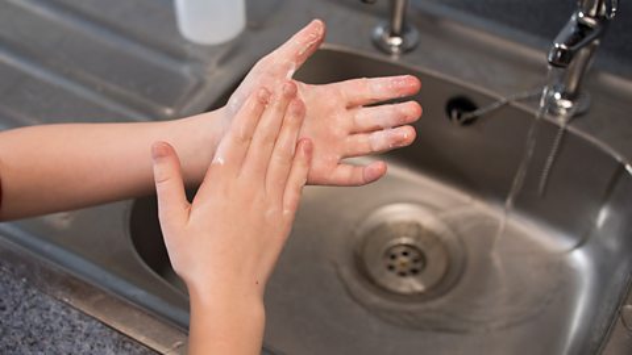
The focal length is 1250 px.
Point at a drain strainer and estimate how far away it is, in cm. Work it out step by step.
Position in the image: (408, 251)
Edges: (358, 232), (460, 271)
Apparent size = sqrt((460 - 358)**2 + (271 - 232)**2) = 109 px
Real size ~ 8.5 cm
Distance = focal length * real size / apparent size = 1250 * 8.5 / 109 = 97.5 cm
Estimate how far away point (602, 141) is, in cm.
89.2
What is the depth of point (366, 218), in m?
0.991
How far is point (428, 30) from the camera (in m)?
0.977
